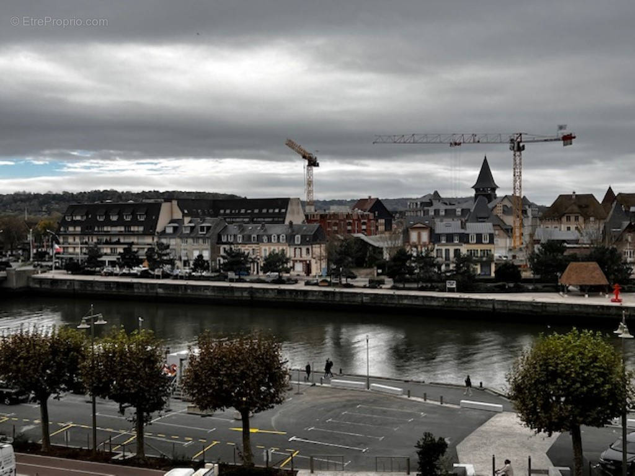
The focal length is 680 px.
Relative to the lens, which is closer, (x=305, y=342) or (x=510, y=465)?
(x=510, y=465)

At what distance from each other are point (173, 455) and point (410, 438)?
28.4 ft

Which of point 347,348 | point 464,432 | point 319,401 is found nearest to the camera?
point 464,432

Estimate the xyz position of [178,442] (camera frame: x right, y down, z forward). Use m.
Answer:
(-5.20, 7.68, 25.50)

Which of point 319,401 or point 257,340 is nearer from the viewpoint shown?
point 257,340

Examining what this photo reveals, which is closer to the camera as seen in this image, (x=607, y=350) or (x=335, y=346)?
(x=607, y=350)

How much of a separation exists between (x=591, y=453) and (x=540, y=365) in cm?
438

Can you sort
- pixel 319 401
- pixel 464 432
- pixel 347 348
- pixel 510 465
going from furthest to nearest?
pixel 347 348 > pixel 319 401 > pixel 464 432 > pixel 510 465

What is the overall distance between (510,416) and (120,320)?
46.1 meters

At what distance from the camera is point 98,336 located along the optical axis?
169 ft

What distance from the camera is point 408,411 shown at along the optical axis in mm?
28984

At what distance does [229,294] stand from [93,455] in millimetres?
51255

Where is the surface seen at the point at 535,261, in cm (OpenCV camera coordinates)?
(2335, 256, 7288)

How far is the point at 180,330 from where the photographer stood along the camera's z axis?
58.5 meters

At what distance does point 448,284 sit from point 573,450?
4717cm

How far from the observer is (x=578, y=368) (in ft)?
68.4

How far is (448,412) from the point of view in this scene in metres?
28.8

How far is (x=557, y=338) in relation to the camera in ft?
74.1

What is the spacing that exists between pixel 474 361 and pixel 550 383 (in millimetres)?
23322

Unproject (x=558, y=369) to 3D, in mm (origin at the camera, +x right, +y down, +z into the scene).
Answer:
(7464, 4083, 21078)

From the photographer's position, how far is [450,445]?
24422 mm

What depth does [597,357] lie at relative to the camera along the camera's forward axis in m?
21.2

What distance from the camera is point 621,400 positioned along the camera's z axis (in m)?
20.8
